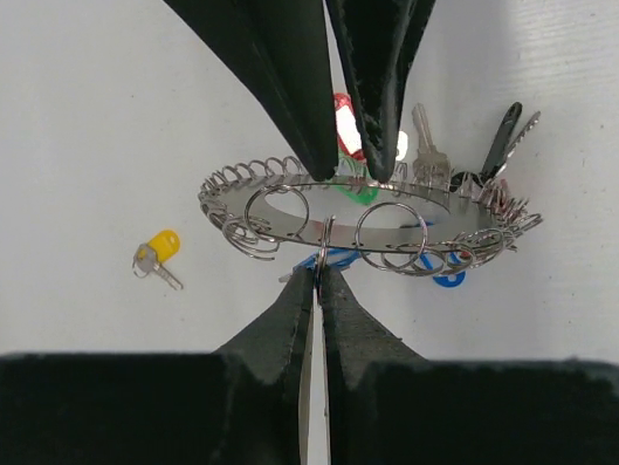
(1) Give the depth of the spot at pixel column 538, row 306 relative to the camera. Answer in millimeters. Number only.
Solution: 288
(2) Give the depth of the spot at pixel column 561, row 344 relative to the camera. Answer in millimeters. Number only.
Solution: 288
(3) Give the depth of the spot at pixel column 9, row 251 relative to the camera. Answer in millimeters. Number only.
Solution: 482
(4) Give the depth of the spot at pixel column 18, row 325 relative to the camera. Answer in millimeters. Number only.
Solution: 506
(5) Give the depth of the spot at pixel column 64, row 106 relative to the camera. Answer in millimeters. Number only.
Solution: 405
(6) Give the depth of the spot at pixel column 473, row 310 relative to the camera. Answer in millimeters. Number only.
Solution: 305
